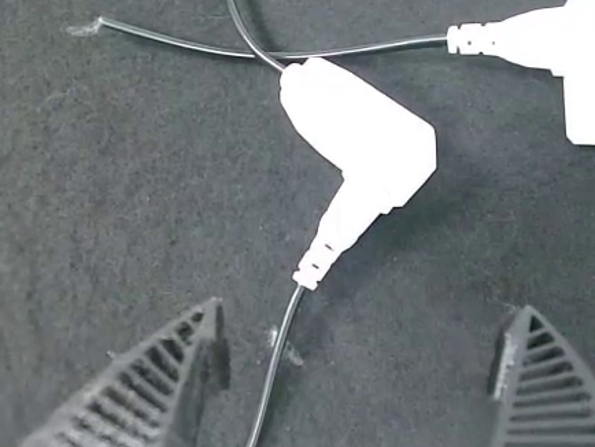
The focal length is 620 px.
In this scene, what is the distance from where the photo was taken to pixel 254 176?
0.720 feet

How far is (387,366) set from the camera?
19.4 cm

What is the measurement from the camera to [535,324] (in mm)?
119

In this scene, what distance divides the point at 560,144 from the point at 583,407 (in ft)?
0.415

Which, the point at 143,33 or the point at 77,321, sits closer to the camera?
the point at 77,321

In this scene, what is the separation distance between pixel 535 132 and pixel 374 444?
11.2cm

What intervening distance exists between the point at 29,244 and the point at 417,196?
140 millimetres

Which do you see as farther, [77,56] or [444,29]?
[77,56]

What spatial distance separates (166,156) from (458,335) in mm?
119

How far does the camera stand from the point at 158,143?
0.229 m

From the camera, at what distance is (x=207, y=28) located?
0.241 metres

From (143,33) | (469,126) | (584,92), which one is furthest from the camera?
(143,33)

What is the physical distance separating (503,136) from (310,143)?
64mm

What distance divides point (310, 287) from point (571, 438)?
0.109 meters

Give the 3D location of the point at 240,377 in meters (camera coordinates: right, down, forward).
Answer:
(-0.018, 0.050, 0.199)

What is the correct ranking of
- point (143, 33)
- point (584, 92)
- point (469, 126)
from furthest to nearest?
point (143, 33), point (469, 126), point (584, 92)

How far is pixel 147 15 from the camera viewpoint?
0.810ft

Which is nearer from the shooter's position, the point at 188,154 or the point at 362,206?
the point at 362,206

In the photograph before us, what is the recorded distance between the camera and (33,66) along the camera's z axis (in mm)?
249

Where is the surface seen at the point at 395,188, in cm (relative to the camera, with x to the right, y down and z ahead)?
(3.0, -1.1, 19.4)

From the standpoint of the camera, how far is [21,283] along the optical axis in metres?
0.221

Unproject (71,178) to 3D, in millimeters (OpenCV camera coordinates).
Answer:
(-85, -17, 231)

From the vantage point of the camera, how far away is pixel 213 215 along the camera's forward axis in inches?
8.56
